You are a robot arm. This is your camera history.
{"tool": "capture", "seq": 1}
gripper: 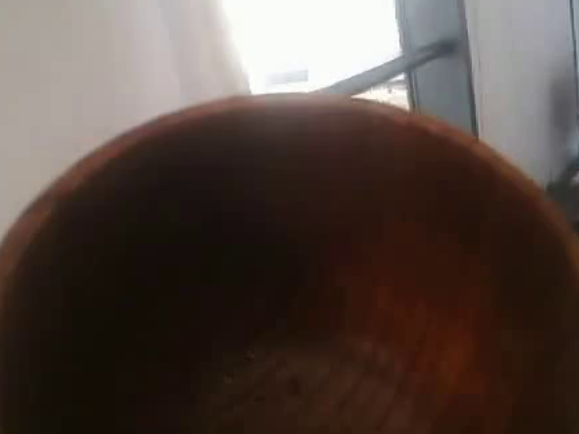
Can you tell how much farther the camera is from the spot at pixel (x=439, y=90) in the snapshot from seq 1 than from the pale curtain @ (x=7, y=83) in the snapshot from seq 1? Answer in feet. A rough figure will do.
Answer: 5
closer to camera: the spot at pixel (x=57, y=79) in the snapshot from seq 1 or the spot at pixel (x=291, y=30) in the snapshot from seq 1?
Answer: spot at pixel (x=57, y=79) in the snapshot from seq 1
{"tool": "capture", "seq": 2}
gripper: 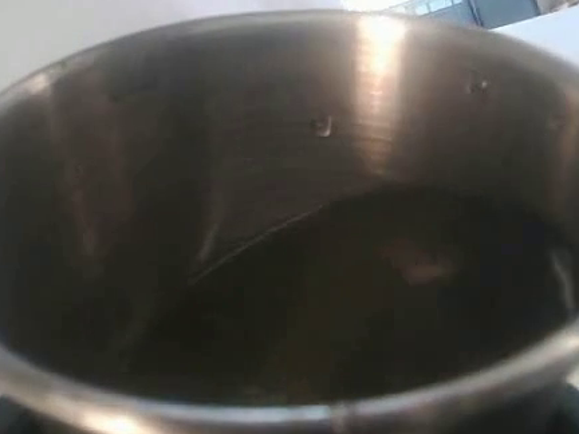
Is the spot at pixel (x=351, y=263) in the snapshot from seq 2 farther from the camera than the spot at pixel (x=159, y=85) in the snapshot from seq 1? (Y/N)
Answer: N
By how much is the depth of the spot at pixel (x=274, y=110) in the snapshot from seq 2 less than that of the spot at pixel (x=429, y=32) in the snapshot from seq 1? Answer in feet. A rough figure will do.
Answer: 6
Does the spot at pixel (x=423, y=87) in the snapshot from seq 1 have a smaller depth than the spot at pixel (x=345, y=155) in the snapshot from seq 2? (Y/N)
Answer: N
